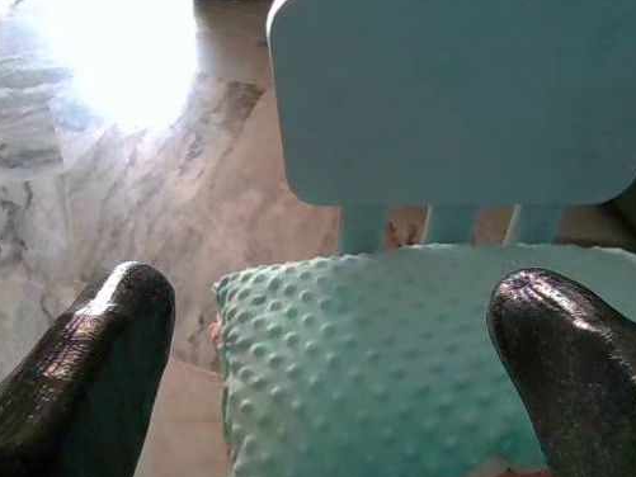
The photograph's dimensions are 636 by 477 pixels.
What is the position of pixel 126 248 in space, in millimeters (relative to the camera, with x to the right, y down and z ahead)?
(-393, 20, 1047)

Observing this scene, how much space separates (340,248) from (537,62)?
24.0cm

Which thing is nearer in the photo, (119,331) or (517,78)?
(119,331)

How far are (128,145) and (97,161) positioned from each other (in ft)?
0.298

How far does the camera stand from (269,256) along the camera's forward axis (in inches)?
41.83

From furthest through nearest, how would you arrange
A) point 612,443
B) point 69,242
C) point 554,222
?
point 69,242, point 554,222, point 612,443

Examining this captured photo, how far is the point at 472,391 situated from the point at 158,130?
1162 mm

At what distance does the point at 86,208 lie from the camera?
43.89 inches

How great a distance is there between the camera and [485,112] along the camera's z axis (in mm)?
458

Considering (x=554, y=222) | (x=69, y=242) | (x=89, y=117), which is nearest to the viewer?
(x=554, y=222)

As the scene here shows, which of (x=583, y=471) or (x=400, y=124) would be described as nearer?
(x=583, y=471)

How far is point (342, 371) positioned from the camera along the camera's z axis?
36.6cm

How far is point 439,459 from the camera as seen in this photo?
345 mm

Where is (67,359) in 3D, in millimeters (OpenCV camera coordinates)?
(-33, 16, 66)

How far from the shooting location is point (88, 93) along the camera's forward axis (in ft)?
4.639

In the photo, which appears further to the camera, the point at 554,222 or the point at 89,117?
the point at 89,117

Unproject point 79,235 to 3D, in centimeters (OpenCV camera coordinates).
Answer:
(-49.8, -0.6, 106.2)

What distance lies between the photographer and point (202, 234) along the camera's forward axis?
109.2 cm

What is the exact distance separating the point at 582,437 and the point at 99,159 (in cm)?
130.4

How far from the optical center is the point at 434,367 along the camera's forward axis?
369 millimetres

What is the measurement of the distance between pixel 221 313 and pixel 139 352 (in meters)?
0.401

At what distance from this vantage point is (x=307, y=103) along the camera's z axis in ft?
1.416

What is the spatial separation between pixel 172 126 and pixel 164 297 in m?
1.325
